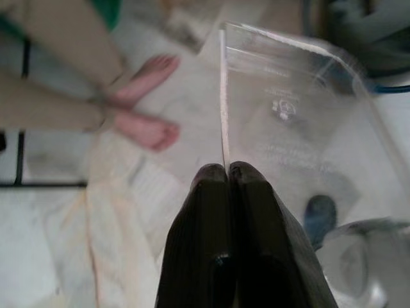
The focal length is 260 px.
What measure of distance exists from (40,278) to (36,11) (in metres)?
0.78

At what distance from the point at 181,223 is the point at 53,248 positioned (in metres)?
0.92

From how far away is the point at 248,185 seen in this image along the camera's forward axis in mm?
72

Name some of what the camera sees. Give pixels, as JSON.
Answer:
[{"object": "clear plastic sheet", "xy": [301, 128]}]

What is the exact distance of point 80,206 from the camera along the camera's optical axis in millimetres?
799

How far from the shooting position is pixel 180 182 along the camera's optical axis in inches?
28.27

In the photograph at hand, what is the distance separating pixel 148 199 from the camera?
73.7cm

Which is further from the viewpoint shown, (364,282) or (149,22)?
(149,22)

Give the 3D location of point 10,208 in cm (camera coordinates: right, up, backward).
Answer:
(-65.5, -19.6, -87.0)

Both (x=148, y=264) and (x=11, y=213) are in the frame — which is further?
(x=11, y=213)

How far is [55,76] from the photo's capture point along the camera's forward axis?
35.12 inches

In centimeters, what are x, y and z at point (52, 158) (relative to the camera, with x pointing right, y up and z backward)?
(-50.5, -2.5, -85.5)

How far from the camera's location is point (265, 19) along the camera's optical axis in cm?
74.8

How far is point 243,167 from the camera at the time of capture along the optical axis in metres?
0.09

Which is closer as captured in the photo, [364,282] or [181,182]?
[364,282]

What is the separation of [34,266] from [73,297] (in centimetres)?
17.5

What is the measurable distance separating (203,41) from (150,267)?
66.9 cm

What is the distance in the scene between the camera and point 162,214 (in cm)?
72.1
